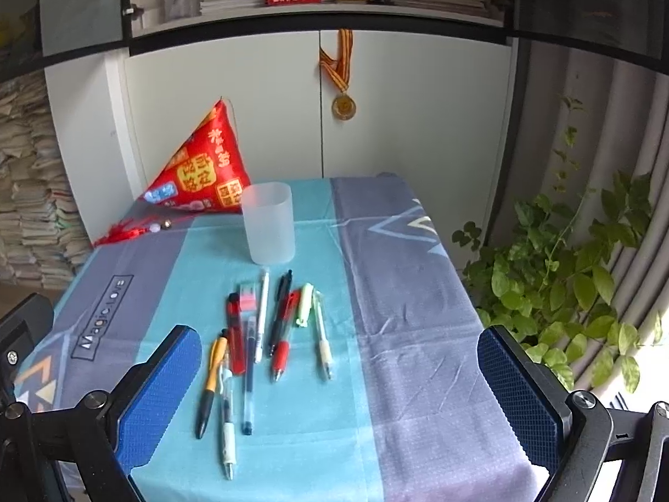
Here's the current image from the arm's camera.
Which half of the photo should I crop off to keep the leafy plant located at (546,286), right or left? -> left
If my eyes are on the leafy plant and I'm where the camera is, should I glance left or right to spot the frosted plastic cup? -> left
